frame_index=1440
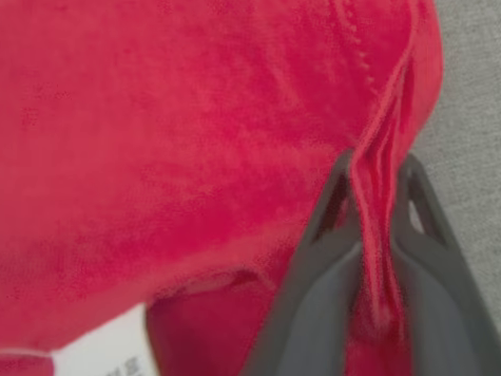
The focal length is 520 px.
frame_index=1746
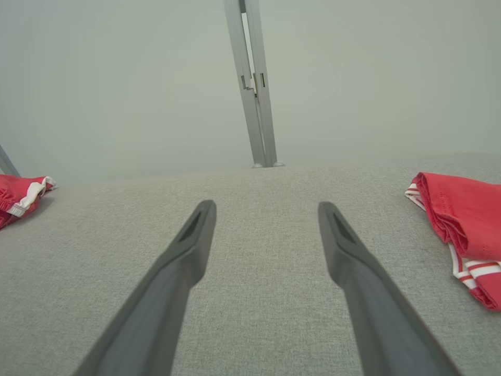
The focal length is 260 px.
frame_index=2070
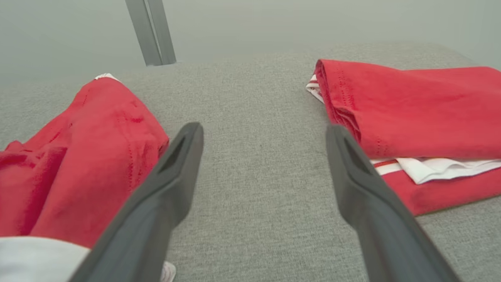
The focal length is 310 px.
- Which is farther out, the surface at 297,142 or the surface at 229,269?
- The surface at 297,142
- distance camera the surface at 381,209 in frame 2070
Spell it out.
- Eight centimetres
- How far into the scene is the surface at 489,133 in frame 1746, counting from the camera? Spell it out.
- Sixty-five centimetres
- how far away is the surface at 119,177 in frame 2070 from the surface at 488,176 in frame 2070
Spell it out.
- Twenty-five centimetres
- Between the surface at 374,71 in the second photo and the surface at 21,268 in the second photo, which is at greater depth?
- The surface at 374,71 in the second photo
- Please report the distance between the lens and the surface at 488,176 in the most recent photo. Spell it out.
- Twenty-two centimetres
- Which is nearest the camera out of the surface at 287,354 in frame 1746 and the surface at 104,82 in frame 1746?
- The surface at 287,354 in frame 1746
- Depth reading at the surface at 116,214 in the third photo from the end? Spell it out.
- Fourteen centimetres
